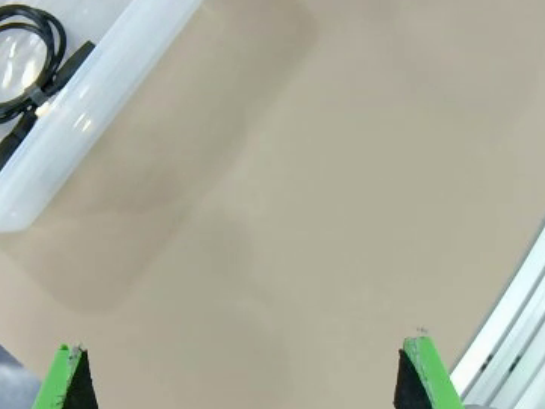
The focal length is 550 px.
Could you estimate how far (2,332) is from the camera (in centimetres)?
45.4

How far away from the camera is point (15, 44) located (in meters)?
0.48

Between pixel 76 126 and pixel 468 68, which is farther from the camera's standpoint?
pixel 468 68

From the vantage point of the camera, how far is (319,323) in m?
0.43

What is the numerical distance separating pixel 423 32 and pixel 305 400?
0.33 meters

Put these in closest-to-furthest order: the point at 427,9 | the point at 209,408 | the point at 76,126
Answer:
the point at 76,126 → the point at 209,408 → the point at 427,9

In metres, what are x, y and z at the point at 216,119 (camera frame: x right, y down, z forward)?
(-0.048, -0.073, 0.464)

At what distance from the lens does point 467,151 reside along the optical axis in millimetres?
442

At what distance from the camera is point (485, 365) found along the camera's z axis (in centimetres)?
56.0

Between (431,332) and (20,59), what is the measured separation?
448 millimetres

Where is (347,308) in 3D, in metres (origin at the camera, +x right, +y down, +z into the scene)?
(0.061, 0.084, 0.434)

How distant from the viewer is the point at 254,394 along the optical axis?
16.94 inches

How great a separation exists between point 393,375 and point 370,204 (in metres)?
0.14

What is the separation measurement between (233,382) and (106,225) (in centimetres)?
17.3

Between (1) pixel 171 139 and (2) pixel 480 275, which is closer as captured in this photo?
(2) pixel 480 275

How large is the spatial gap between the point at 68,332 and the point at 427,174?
33.8cm

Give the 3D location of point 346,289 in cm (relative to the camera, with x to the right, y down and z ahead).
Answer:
(6.0, 6.8, 43.6)

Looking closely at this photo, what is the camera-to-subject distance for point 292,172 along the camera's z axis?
1.484 feet

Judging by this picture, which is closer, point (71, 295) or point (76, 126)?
point (76, 126)

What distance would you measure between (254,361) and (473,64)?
31.8 cm

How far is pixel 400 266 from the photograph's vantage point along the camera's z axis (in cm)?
43.5

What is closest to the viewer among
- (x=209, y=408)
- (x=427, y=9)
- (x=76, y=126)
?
(x=76, y=126)

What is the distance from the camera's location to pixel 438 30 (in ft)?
1.50
